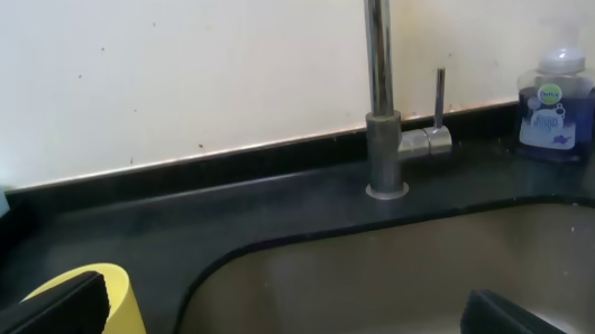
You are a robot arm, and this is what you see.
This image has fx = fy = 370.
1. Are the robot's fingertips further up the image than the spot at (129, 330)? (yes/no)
yes
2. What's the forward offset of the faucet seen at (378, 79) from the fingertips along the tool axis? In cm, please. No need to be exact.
~31 centimeters
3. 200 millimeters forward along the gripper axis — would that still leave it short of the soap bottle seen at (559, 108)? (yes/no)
yes
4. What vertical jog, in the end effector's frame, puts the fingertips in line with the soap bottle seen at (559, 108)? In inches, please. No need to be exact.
down 2 inches
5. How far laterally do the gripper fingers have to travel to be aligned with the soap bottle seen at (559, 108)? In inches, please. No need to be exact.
right 12 inches
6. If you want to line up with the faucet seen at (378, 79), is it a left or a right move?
right
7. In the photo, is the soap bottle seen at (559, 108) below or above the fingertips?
above
